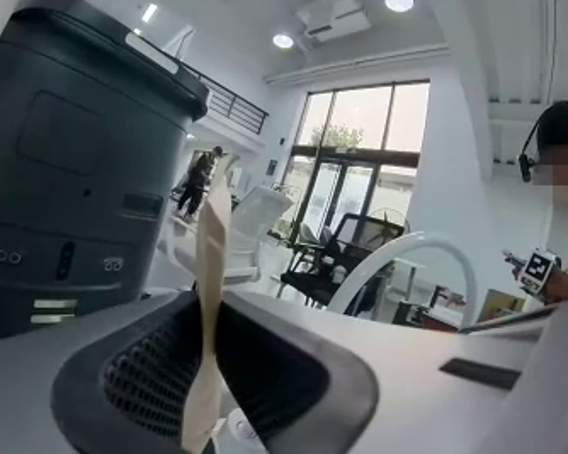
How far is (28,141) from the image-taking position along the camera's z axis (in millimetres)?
264

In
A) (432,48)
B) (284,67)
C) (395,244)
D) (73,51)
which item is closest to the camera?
(395,244)

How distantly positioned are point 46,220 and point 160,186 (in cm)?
26.9

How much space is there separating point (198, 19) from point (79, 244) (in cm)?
603.6

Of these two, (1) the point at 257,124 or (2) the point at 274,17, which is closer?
(2) the point at 274,17

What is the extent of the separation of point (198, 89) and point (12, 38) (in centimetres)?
38.4

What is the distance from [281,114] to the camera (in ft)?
21.17

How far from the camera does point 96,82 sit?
32.5 centimetres

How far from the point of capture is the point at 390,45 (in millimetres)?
4403

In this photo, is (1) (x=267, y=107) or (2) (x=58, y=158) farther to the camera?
(1) (x=267, y=107)

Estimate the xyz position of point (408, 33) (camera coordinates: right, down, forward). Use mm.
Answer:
(2708, -3548, 4166)

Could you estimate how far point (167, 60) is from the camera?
1.246 ft

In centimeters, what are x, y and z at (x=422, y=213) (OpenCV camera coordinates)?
(234.9, -15.8, 438.8)

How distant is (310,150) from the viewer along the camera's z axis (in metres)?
6.17

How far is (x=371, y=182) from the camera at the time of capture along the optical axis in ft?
17.23

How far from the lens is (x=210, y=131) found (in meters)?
5.61

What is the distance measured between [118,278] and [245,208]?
28.90 inches
